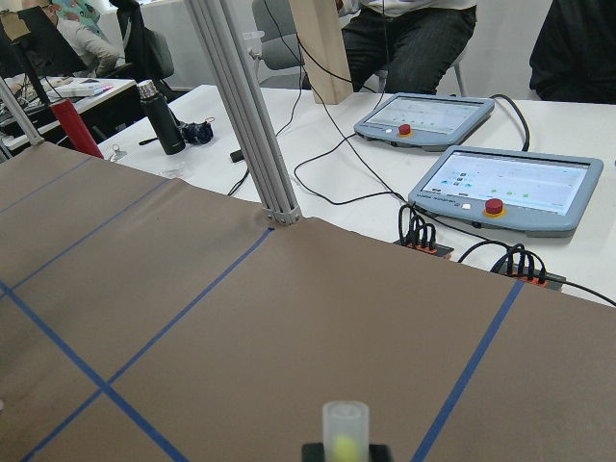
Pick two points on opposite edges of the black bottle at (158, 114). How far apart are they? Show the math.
Actual span: about 23.3 cm
Opposite edges: (143, 81), (176, 152)
Span in pixels = sqrt((176 - 143)^2 + (152 - 81)^2) = 78 px
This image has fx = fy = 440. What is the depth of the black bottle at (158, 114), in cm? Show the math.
Distance = focal length * actual span / span in pixels = 440 * 23.3 / 78 = 131.4 cm
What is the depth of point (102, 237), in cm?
92.0
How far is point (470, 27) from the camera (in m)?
1.528
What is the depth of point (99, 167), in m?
1.220
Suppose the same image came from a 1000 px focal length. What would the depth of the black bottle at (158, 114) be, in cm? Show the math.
Distance = focal length * actual span / span in pixels = 1000 * 23.3 / 78 = 298.7 cm
